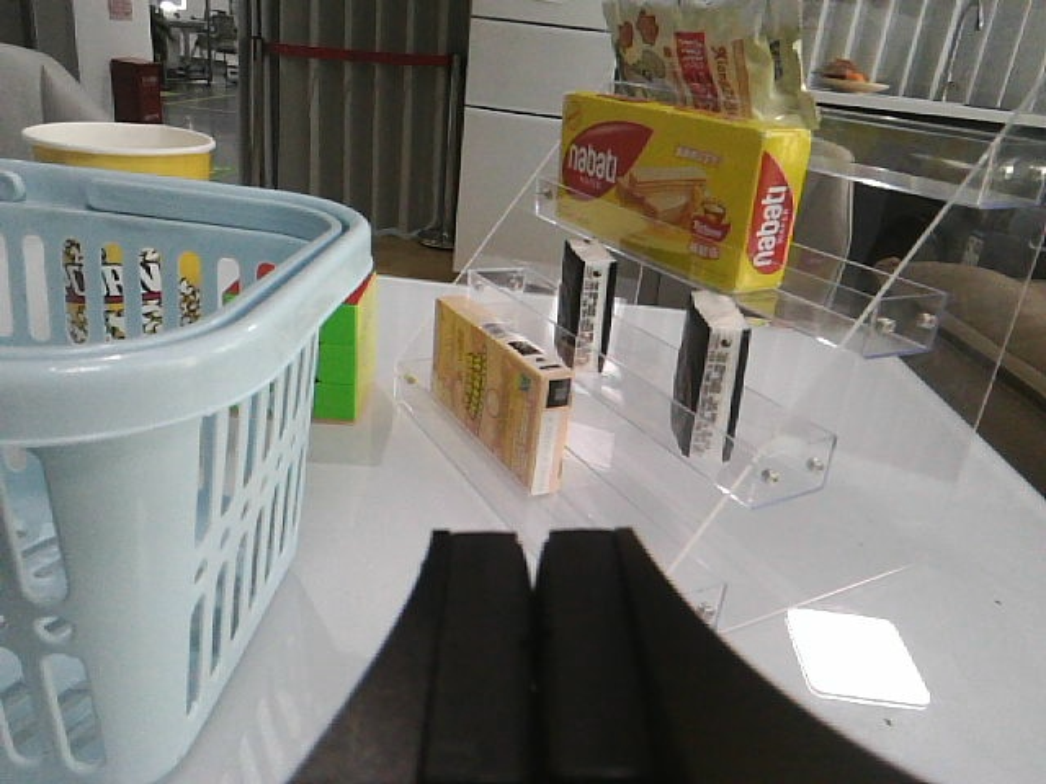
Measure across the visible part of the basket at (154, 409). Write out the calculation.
True size ≈ 25.0 cm
Edges: (186, 180), (186, 750)
Size in the image = 750 − 180 = 570 px
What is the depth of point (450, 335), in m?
0.575
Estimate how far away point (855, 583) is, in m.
0.458
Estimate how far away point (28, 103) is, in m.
1.455
